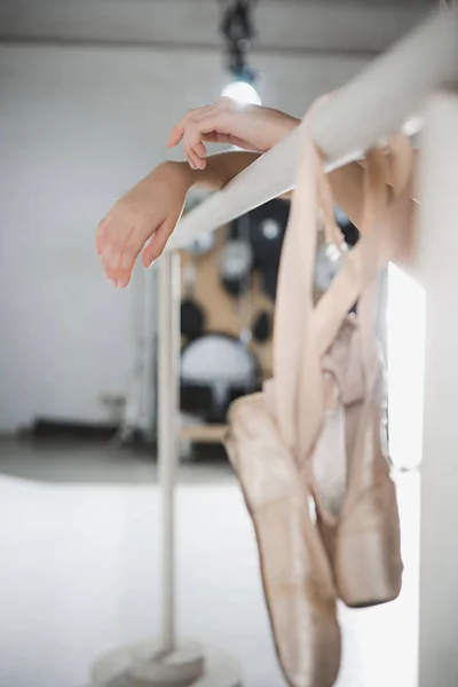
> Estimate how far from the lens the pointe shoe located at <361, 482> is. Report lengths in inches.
approximately 40.8 in
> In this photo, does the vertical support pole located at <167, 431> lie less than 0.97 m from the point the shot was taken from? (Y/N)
N
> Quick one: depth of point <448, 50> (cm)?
approximately 85.5 cm
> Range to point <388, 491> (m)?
approximately 1.045 m
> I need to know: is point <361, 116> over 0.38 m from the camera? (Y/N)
Y
